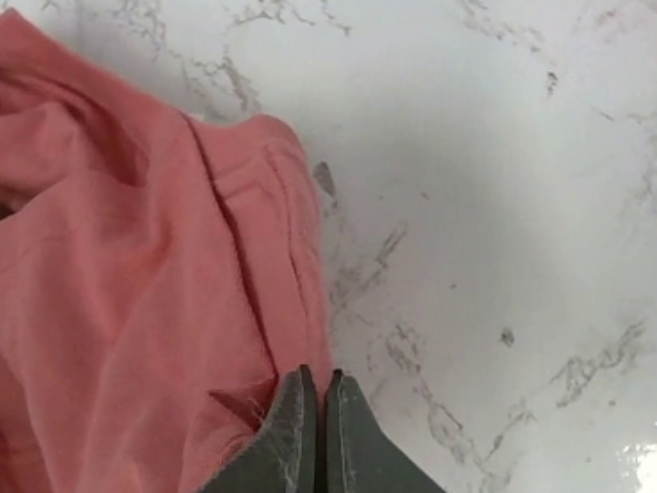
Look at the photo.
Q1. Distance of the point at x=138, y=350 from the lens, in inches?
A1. 9.0

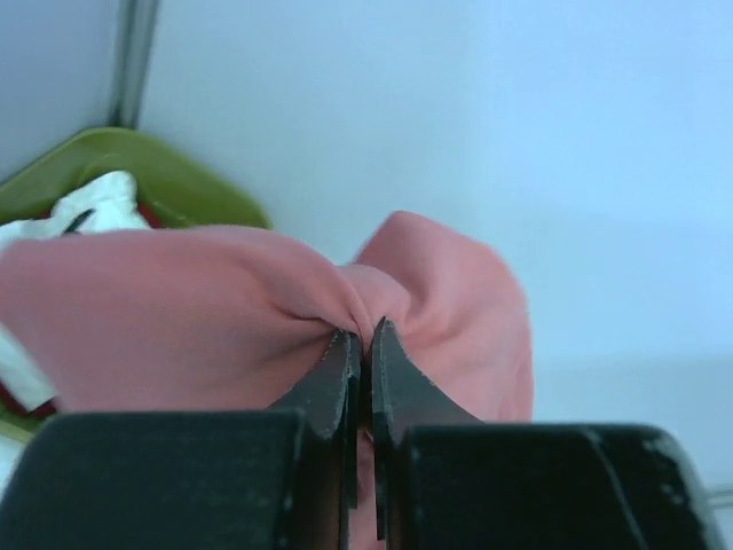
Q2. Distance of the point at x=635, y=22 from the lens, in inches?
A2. 15.3

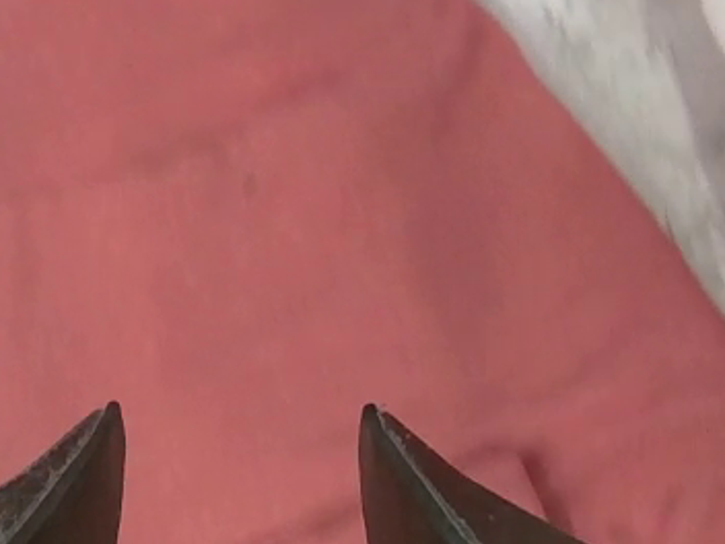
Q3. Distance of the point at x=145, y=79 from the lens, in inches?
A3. 10.6

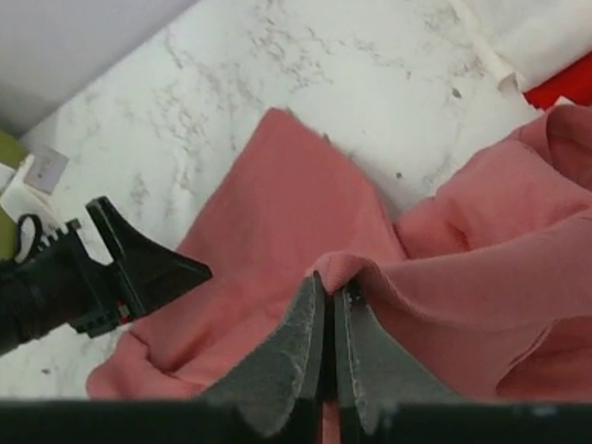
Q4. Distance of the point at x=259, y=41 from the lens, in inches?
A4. 26.1

